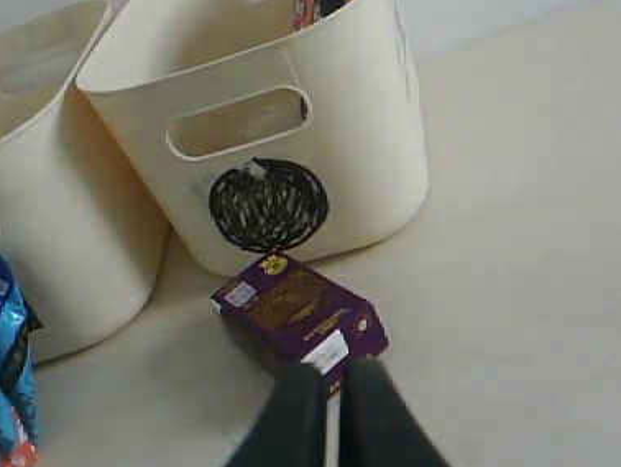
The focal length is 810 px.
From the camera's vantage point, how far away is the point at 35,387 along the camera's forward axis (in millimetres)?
497

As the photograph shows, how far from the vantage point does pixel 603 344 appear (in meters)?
0.36

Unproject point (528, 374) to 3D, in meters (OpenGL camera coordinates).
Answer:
(0.098, -0.063, -0.366)

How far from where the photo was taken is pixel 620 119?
496mm

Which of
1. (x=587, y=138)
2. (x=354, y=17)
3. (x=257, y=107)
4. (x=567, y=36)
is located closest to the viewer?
(x=354, y=17)

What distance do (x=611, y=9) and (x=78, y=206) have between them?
0.43 metres

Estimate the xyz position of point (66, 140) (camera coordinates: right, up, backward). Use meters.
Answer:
(-0.134, 0.051, -0.451)

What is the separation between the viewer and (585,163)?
474 millimetres

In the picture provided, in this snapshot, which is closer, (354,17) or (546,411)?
(546,411)

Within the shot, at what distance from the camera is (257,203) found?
457 mm

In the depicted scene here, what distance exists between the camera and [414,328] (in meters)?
0.42

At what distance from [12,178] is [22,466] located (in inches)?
5.72

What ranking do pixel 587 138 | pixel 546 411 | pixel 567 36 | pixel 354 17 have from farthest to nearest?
pixel 567 36 > pixel 587 138 > pixel 354 17 > pixel 546 411

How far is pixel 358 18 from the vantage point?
40.0 cm

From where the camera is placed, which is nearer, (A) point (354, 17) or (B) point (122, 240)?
(A) point (354, 17)

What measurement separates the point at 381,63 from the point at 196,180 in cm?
12.1

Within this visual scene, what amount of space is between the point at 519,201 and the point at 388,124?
0.305 feet

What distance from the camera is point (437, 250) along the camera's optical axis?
459 mm

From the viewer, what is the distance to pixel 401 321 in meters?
0.42

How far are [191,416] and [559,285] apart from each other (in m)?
0.20

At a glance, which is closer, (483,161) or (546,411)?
(546,411)

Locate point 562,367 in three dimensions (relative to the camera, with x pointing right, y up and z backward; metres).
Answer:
(0.113, -0.060, -0.362)

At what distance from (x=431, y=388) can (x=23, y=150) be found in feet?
0.79
